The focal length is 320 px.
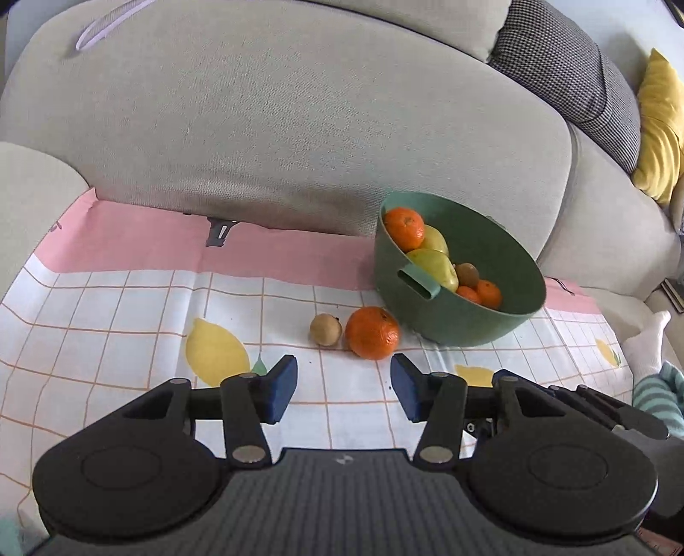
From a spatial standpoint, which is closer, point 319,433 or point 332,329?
point 319,433

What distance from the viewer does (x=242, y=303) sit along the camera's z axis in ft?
0.867

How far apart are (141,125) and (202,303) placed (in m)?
0.240

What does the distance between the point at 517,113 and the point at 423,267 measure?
0.324m

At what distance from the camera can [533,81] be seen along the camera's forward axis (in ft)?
1.283

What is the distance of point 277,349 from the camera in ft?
0.808

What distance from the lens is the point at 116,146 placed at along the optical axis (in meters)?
0.292

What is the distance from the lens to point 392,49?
314mm

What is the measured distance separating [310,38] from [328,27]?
0.030 m

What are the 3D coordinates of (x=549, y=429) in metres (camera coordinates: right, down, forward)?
(0.050, 0.035, 0.060)

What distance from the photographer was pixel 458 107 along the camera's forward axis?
1.166ft

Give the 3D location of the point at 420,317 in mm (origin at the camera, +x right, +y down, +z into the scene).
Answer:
(67, 28, 268)

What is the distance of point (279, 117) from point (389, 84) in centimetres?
13.9

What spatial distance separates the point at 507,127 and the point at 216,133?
395mm

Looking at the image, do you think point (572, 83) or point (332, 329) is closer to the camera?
point (332, 329)

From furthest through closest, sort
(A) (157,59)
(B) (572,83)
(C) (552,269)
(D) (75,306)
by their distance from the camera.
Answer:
(C) (552,269) > (B) (572,83) > (A) (157,59) > (D) (75,306)

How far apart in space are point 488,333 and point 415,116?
0.271 m

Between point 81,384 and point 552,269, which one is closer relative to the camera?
point 81,384

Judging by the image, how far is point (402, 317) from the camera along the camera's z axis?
0.946ft

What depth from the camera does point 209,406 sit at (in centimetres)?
8.8

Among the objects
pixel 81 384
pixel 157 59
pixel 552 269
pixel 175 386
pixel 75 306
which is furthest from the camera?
pixel 552 269

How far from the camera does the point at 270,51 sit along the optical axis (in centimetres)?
28.5

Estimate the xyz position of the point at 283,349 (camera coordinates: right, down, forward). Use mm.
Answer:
(-48, 51, 248)
